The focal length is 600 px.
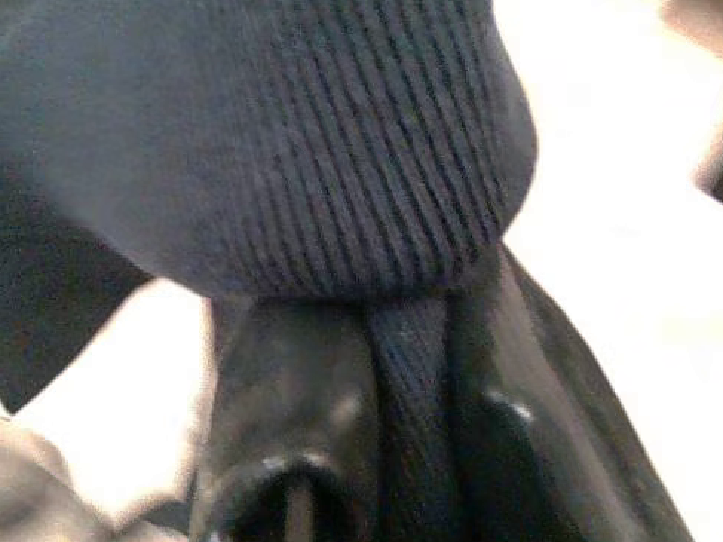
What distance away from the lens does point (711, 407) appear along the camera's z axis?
86.4 cm

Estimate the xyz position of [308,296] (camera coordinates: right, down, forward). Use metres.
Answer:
(-0.006, 0.003, 0.063)

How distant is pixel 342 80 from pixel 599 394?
0.041 meters

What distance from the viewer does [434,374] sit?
6.2cm

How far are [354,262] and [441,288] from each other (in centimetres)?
1.0

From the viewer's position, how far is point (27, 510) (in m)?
0.402

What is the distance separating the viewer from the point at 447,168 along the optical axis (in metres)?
0.059

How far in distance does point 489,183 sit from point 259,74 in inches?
0.99

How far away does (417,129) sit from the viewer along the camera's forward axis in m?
0.058

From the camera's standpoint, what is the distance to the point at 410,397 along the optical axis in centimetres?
6.1

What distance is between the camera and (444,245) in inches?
2.41

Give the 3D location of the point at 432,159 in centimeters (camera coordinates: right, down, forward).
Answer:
(0.7, -1.1, 5.9)

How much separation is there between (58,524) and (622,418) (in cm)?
46.9

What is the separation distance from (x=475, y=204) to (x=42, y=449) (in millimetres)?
448

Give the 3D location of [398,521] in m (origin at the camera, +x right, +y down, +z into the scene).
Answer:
(0.004, 0.026, 0.061)

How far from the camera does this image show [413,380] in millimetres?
61

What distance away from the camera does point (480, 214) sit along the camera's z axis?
0.203ft
